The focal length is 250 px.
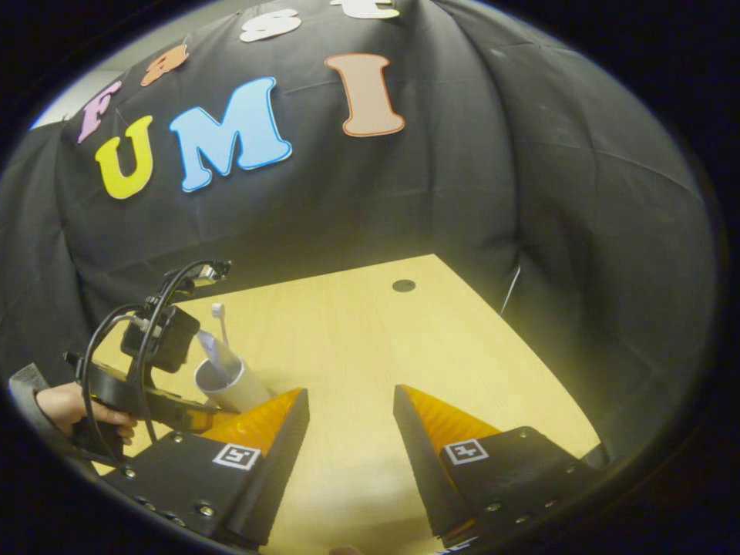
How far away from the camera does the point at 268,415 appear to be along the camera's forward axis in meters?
0.101

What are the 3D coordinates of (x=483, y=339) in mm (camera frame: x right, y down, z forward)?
(191, 114, 371)

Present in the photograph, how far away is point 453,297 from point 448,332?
0.123 meters

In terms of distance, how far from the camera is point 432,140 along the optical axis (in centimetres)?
52.0

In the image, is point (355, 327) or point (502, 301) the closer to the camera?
point (355, 327)

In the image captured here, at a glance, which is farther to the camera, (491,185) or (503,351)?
(491,185)

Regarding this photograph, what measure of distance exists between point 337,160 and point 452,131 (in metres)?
0.307

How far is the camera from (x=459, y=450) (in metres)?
0.066

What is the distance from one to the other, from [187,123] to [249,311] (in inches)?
25.08

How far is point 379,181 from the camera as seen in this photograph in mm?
568

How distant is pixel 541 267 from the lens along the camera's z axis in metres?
0.508

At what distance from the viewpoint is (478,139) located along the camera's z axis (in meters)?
0.502

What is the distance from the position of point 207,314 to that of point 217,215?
308mm

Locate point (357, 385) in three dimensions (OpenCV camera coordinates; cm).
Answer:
(-1.5, 16.8, 31.3)

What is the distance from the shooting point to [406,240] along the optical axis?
65.3cm

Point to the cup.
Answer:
(237, 386)

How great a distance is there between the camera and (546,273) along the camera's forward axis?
0.494 meters

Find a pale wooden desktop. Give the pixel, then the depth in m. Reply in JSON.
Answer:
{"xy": [355, 339], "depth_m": 0.410}

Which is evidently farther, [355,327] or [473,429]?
[355,327]
